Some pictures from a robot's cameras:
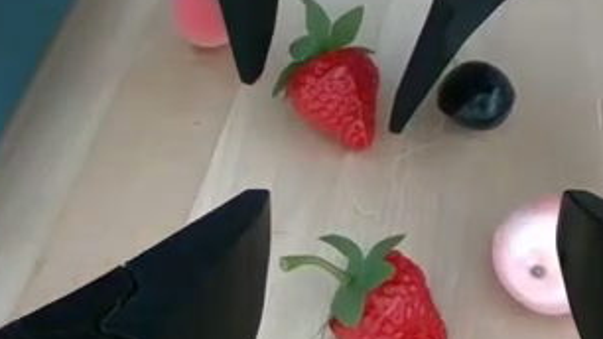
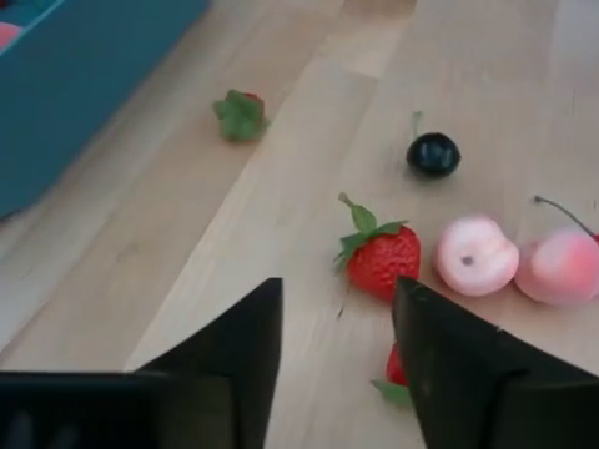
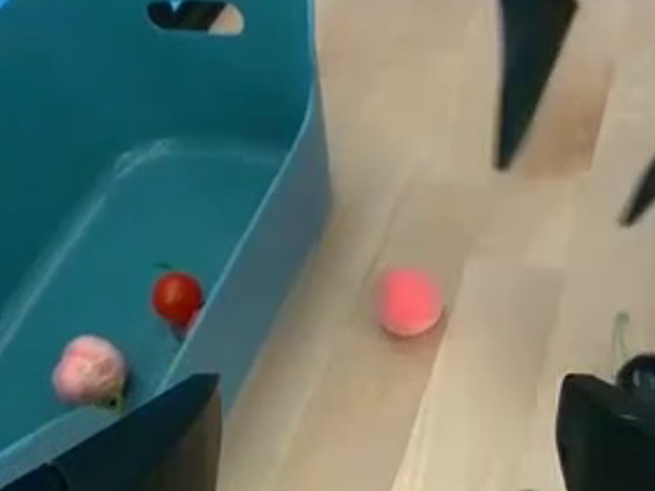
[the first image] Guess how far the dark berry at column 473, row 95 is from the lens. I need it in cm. 20.6
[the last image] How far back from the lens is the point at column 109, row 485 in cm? 7.1
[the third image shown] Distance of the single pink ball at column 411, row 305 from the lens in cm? 34.0
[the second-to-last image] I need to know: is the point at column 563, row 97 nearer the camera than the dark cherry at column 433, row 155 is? no
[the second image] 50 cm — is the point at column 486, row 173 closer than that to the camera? yes
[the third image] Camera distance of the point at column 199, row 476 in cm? 9.4
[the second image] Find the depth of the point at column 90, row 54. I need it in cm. 19.0
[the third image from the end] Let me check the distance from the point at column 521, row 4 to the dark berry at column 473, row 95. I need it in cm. 5.8
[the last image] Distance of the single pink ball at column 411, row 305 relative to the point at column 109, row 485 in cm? 27.6
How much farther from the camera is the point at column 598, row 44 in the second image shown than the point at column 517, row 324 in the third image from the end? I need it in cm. 7.0
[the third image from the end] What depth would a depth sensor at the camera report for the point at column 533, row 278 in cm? 17.9
